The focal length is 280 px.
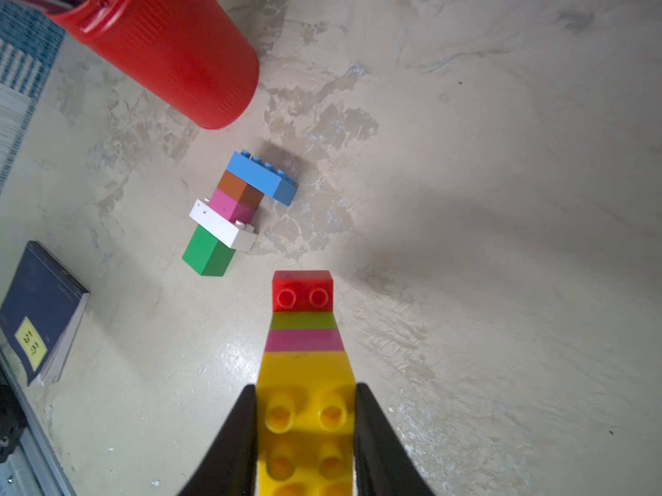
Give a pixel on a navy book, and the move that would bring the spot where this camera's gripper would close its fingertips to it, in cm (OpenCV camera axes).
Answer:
[39,314], offset (-42.4, 4.2, 28.3)

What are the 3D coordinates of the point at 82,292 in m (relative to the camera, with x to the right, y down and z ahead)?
(-0.345, 0.058, 0.359)

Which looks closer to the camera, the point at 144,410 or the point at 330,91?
the point at 330,91

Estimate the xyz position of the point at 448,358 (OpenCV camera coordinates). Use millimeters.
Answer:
(88, 78, 221)

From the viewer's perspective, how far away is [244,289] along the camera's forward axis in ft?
0.940

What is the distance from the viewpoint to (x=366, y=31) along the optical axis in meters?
0.281

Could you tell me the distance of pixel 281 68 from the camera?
0.305 m

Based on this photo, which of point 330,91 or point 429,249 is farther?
point 330,91

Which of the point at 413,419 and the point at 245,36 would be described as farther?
the point at 245,36

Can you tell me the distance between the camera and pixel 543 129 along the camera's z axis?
0.223m

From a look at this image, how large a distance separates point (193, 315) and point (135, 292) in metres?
0.103

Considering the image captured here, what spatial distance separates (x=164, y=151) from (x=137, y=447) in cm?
33.7

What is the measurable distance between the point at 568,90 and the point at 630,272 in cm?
12.7

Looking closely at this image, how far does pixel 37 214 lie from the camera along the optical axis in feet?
1.432

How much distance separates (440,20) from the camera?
0.260m

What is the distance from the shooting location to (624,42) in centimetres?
21.7

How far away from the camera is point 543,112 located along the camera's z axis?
0.225 meters

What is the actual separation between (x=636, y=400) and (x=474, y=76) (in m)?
0.237
